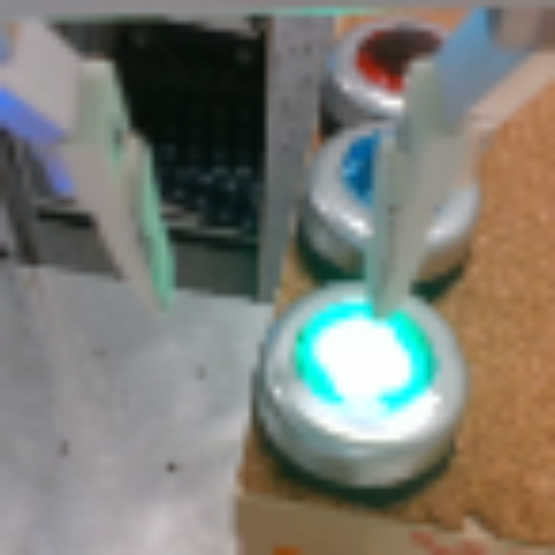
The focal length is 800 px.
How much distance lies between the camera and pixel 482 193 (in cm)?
35.0

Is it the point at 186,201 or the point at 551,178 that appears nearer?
the point at 551,178

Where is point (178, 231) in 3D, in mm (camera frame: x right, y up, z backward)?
(-226, 105, -1834)

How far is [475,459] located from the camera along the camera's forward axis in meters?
0.272

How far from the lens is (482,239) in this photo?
334 mm

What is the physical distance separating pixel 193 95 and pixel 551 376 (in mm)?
1876

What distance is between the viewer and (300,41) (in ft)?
4.033

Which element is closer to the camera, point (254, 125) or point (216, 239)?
point (216, 239)

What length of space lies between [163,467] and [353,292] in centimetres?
50.7

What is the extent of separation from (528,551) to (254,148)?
1.782 m

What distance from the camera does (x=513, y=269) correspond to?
1.064 feet

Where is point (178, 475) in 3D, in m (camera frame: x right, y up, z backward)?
(-0.088, -0.178, -0.723)

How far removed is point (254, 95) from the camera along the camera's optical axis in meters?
1.775

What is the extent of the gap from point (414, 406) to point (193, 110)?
6.170ft

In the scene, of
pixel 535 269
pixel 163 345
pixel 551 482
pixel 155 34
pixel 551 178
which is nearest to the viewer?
pixel 551 482

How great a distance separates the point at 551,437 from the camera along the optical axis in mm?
278

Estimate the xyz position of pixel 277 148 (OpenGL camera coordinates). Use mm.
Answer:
(0, 221, -1362)

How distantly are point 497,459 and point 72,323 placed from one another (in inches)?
24.29

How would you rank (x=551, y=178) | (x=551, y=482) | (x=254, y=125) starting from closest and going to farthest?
(x=551, y=482), (x=551, y=178), (x=254, y=125)

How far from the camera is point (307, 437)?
0.244 meters

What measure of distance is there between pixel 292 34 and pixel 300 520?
1061mm

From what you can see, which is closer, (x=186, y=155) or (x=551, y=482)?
(x=551, y=482)

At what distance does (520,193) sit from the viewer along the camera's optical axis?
35.1cm
